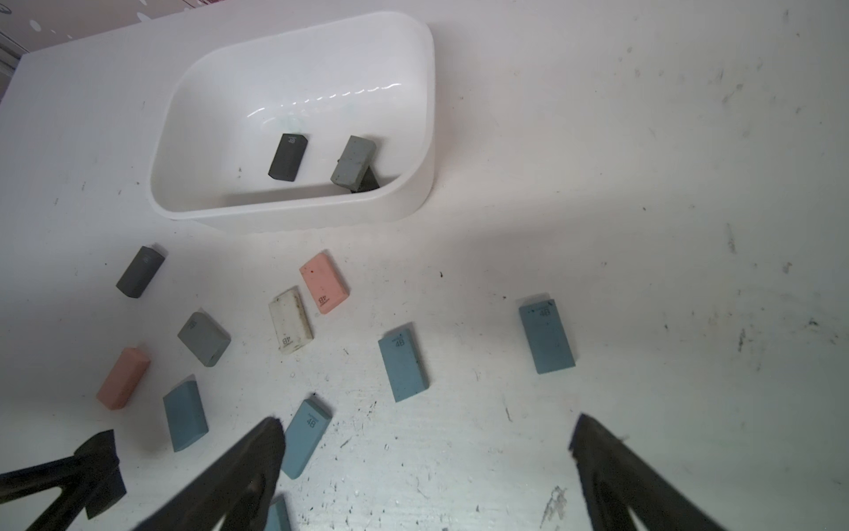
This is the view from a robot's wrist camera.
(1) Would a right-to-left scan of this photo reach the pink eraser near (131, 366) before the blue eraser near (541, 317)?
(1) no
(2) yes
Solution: (1)
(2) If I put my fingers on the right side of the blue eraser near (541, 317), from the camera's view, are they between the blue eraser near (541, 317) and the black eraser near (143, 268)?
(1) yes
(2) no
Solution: (2)
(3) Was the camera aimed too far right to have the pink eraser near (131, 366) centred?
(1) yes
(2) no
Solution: (1)
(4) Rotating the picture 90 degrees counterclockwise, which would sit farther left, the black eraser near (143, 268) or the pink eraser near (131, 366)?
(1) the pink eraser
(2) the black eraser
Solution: (2)
